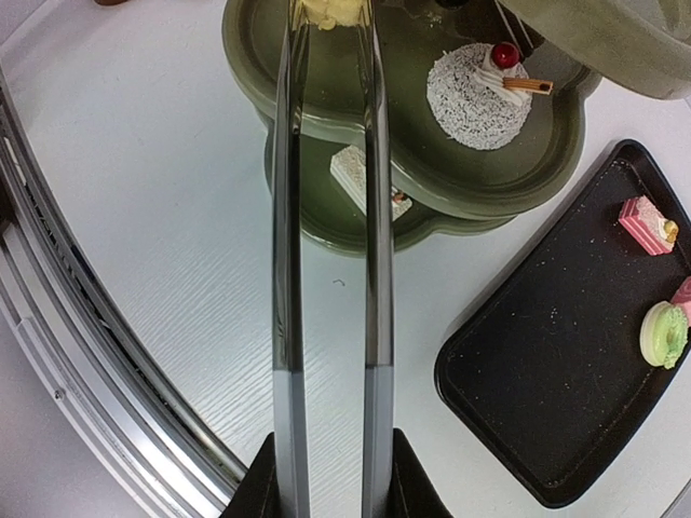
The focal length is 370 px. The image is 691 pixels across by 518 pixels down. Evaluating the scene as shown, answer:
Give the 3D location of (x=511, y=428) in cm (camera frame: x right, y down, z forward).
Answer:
(16.0, 15.7, 29.4)

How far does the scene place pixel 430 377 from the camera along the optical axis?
29.7cm

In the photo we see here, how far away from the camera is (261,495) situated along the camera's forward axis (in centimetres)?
6.6

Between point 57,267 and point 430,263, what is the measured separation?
0.35 metres

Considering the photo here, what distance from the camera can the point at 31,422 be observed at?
0.27 m

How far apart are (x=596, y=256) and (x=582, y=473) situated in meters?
0.23

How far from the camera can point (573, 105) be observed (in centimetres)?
17.2

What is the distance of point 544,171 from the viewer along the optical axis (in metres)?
0.17

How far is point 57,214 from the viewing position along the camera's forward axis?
0.30 metres

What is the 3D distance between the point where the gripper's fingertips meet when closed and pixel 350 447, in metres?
0.23

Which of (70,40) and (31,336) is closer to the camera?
(31,336)

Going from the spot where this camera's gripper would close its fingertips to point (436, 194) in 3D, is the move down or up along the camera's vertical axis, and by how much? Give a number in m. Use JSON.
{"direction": "up", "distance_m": 0.082}

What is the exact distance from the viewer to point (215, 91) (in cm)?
31.0

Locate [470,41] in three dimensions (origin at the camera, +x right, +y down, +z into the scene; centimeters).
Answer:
(7.4, -12.3, 17.6)

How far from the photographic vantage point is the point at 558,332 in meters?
0.30

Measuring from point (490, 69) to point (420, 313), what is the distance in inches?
8.03

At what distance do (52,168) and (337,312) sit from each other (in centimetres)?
32.9

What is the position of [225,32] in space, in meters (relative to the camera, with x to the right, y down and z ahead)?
(-0.060, -0.120, 0.165)

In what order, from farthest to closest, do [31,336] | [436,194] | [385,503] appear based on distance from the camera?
[31,336] → [436,194] → [385,503]

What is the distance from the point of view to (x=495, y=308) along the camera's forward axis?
0.30 m

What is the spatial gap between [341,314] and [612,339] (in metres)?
0.28

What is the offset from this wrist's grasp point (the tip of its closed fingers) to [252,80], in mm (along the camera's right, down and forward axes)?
(-42, -140, 72)

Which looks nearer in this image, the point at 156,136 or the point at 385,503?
the point at 385,503

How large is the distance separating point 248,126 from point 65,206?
0.669 feet

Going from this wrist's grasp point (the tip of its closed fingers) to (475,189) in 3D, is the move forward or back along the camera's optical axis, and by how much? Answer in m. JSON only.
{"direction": "forward", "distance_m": 0.077}

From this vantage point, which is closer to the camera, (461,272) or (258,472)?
(258,472)

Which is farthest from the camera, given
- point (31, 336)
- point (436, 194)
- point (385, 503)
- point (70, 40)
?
point (70, 40)
